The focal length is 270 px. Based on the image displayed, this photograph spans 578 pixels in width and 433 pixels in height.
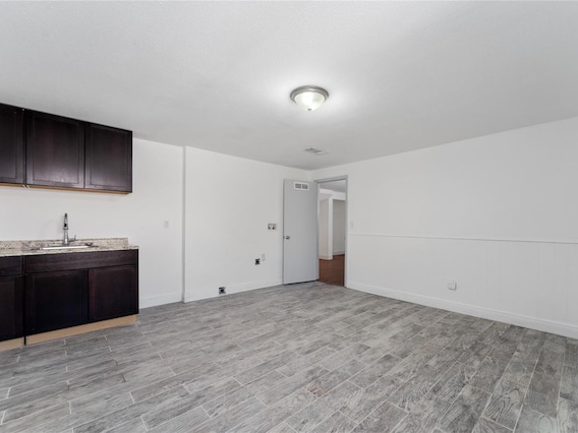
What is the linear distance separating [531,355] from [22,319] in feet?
16.7

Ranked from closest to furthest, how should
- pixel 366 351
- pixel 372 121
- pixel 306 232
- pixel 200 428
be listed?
pixel 200 428
pixel 366 351
pixel 372 121
pixel 306 232

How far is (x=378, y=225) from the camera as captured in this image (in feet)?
16.0

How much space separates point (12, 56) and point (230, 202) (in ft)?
10.5

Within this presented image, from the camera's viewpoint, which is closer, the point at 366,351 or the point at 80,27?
the point at 80,27

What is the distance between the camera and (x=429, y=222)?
4.17 metres

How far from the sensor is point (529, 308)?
3195 mm

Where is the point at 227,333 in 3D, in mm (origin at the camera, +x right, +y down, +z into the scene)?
(-706, 1363, 3116)

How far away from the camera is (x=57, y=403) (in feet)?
6.45

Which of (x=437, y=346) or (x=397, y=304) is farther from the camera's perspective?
(x=397, y=304)

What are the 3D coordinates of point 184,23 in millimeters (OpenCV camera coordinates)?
(-634, -1181, 1654)

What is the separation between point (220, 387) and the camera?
211 centimetres

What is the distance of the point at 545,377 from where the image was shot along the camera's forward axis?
2160mm

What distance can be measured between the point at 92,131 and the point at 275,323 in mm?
3317

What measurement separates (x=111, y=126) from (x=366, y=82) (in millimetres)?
3213

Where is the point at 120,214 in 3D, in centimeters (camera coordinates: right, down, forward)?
(-240, -2, 391)

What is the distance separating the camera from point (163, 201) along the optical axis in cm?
430

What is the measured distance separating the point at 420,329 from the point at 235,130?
11.3ft

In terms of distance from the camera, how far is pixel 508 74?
2095 mm

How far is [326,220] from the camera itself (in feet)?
31.7

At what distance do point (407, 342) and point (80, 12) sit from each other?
3.79 metres

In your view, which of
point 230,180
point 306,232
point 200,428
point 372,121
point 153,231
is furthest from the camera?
point 306,232

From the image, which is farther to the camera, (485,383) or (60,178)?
(60,178)
